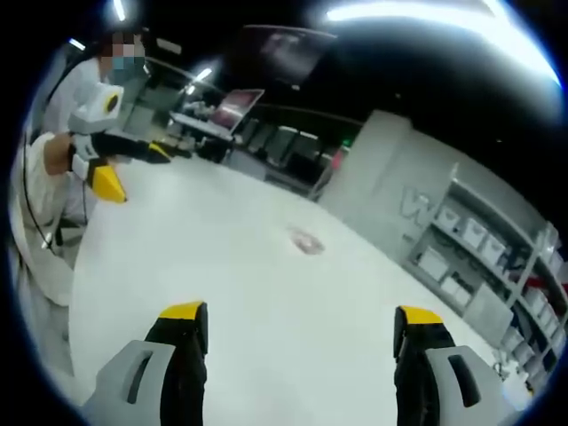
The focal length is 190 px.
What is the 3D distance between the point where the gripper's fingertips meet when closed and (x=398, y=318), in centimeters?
6.3

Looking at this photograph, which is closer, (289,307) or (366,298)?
(289,307)

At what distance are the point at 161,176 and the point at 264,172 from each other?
6.799ft

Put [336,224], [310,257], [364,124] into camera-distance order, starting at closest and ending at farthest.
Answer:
[310,257] < [336,224] < [364,124]

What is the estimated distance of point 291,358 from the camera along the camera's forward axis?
0.492ft

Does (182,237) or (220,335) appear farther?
(182,237)

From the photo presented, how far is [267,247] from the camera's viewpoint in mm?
348

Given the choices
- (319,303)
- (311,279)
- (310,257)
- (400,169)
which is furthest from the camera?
(400,169)

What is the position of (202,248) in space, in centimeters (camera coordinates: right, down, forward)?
(-12.7, 3.8, 23.4)

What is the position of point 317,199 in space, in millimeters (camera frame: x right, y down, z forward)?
(357, -352, 3072)

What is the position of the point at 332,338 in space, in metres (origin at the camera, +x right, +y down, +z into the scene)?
(0.047, 0.152, 0.205)

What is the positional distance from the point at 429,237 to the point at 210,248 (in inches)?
107.04

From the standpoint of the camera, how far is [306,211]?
0.895 metres

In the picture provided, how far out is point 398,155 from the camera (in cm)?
254.4

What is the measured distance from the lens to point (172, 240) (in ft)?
0.676

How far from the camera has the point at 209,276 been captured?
195 mm

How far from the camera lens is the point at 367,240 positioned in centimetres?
264.0

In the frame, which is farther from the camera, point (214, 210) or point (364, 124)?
point (364, 124)

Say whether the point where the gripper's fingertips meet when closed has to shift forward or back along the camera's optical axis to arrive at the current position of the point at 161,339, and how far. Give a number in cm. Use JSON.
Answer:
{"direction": "back", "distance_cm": 7.2}

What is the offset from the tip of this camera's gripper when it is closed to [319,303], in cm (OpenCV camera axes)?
(2.5, 7.2, 14.2)

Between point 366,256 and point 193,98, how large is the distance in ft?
15.266

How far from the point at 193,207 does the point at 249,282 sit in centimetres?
18.9

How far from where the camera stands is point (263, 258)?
30.3 centimetres

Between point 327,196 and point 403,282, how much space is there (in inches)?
93.58

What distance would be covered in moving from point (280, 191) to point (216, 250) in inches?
32.44

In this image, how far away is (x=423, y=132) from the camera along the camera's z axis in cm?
230.6

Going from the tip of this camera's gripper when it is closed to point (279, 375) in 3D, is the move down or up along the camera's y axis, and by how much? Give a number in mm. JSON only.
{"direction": "down", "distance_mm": 82}
